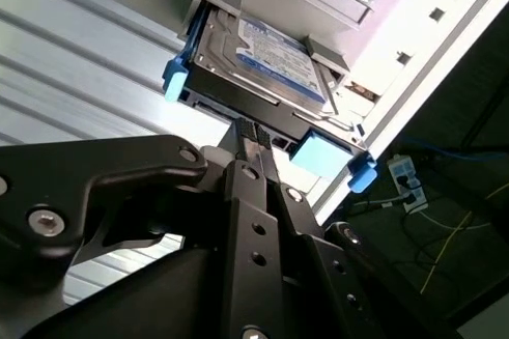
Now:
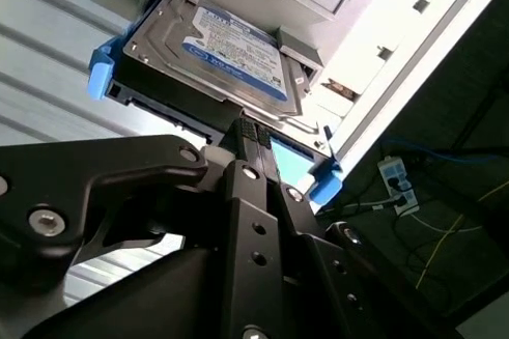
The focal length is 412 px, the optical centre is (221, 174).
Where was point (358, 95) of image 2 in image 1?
[378, 97]
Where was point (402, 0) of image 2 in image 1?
[420, 10]
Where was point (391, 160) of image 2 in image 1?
[400, 158]
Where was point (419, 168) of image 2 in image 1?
[428, 166]
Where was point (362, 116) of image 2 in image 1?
[381, 116]
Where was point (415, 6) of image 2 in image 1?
[431, 15]
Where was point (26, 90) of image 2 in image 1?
[73, 94]
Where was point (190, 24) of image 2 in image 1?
[236, 35]
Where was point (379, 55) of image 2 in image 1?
[398, 59]
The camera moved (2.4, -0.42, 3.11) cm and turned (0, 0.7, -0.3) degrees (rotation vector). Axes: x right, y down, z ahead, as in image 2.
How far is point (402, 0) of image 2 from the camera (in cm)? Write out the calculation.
In image 1: (420, 10)
Lens distortion: small
Without the rotation = (420, 10) rotated by (0, -0.7, 0.3) degrees = (415, 12)
Disparity in x = 415 - 402 = 13 px
Pixels from centre = 415 - 221 = 194 px
Depth = (focal length · move right - pixels from centre · move ahead) / disparity = (412 · 2.4 - 194 · 3.11) / 13 = (988.8 - 603.34) / 13 = 385.46 / 13 = 29.7 cm
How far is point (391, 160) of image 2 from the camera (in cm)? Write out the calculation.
In image 1: (400, 158)
Lens distortion: small
Without the rotation = (400, 158) rotated by (0, -0.7, 0.3) degrees = (394, 159)
Disparity in x = 394 - 391 = 3 px, too small to triangulate
Depth ≈ 126.3 cm
